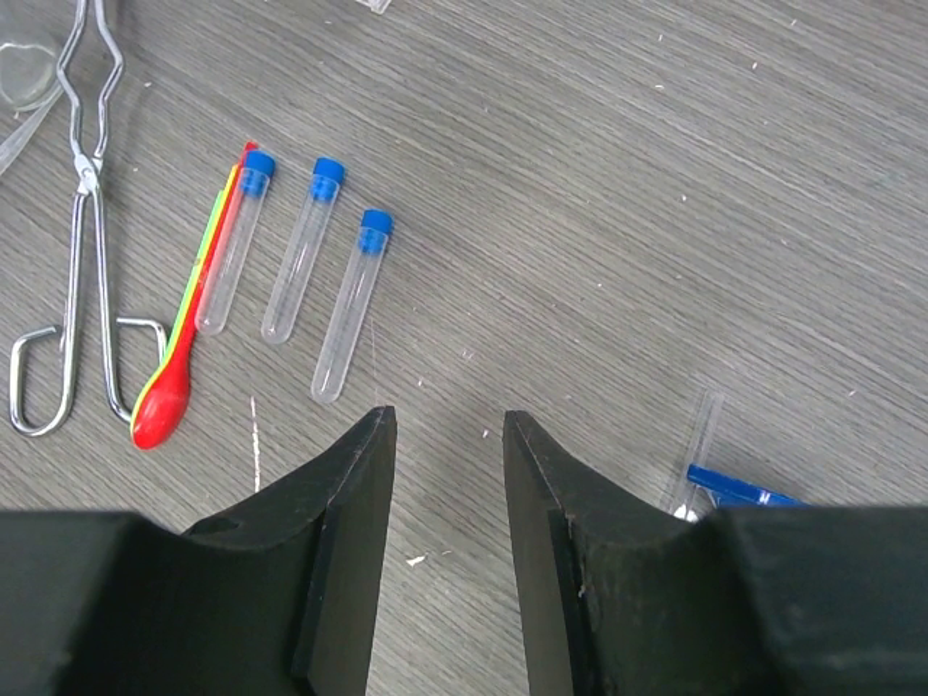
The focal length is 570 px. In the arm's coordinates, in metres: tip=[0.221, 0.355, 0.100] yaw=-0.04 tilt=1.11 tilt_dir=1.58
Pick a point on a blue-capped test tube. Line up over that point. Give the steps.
Blue-capped test tube: at (366, 260)
Where the gripper would land: (472, 446)
Offset right in the picture ≈ -0.045 m
Offset up in the picture ≈ 0.081 m
Picture right, in the arm's axes = (cos(yaw), sin(yaw)) = (cos(-0.04), sin(-0.04)) = (0.999, -0.040)
Picture up, in the arm's axes = (-sin(yaw), cos(yaw)) = (0.040, 0.999)
Move = offset right * picture right + offset up * picture up = -0.045 * (0.999, -0.040) + 0.081 * (0.040, 0.999) = (-0.042, 0.083) m
Target = tip + move = (0.221, 0.355) + (-0.042, 0.083) = (0.179, 0.438) m
Distance to move = sqrt((-0.042)^2 + 0.083^2) = 0.093 m
Lined up already (within 0.02 m)? 0.093 >= 0.02, so no
